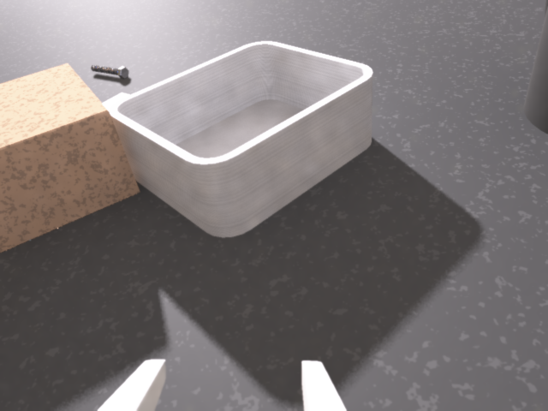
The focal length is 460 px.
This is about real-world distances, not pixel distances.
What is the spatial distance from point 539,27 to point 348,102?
9.89 inches

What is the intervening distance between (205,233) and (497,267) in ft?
0.439

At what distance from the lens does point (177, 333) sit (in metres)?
0.183

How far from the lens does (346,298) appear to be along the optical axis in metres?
0.187

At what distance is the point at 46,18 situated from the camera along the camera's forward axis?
613mm

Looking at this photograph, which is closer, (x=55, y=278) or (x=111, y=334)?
(x=111, y=334)

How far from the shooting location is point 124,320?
0.629 feet

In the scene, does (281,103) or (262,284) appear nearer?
(262,284)

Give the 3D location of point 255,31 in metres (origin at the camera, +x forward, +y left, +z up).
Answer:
(0.465, 0.019, 0.178)

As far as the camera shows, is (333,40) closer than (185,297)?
No

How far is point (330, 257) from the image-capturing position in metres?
0.206

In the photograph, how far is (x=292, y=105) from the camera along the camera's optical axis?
32.0 cm

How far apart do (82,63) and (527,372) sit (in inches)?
17.77

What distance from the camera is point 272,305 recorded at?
18.9 cm

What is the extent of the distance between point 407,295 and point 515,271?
4.6 cm

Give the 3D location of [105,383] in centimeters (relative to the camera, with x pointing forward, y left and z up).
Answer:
(17.0, 6.3, -6.6)

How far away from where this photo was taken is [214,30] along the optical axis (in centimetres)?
48.4
